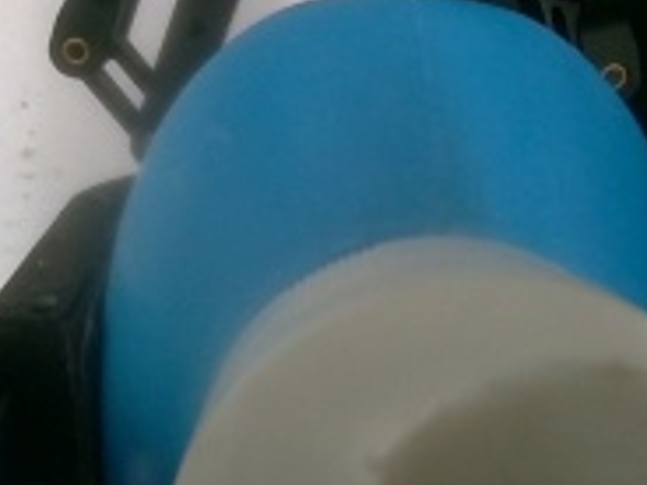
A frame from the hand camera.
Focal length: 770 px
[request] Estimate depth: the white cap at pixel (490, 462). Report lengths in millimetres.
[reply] 49 mm
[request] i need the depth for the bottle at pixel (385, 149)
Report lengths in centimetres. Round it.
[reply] 7 cm
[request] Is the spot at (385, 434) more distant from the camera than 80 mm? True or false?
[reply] false
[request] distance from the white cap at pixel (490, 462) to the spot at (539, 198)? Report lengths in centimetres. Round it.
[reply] 3 cm
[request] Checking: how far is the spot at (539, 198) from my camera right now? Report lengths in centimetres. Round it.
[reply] 7 cm
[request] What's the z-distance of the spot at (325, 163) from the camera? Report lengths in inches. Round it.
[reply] 3 in
